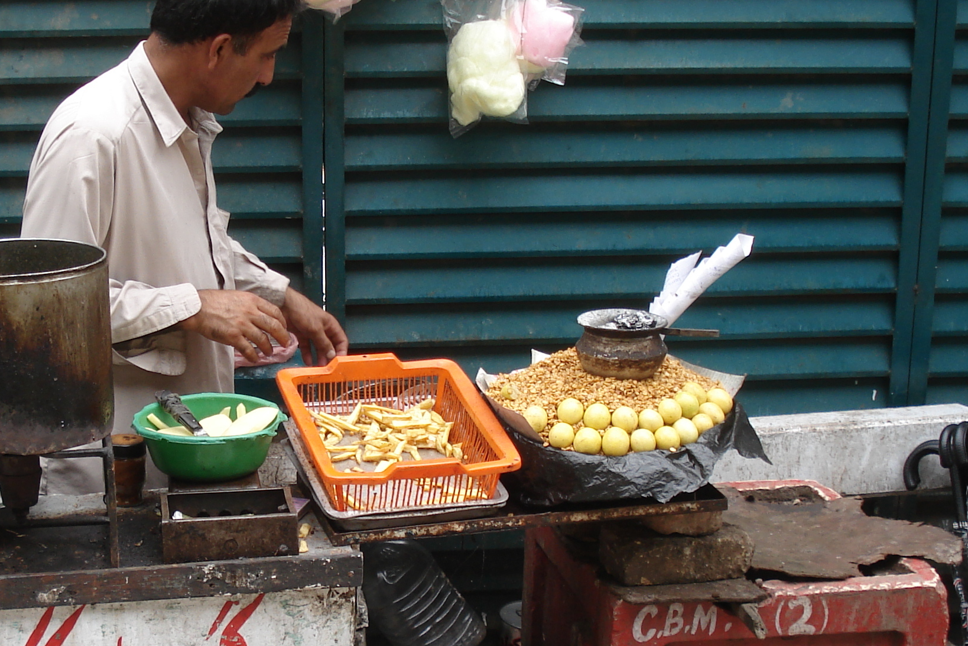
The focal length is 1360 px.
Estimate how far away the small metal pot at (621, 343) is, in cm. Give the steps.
Opposite edges: (575, 346), (666, 346)
Actual span ~ 21.4 cm
Apparent span = 666 - 575 = 91 px
Distance from the camera = focal length * actual span / apparent span = 1360 * 21.4 / 91 = 319.8 cm
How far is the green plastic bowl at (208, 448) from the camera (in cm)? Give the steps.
Opposite edges: (131, 419), (286, 419)
Actual span ~ 36.1 cm
Apparent span = 286 - 131 = 155 px
Distance from the camera = focal length * actual span / apparent span = 1360 * 36.1 / 155 = 316.7 cm
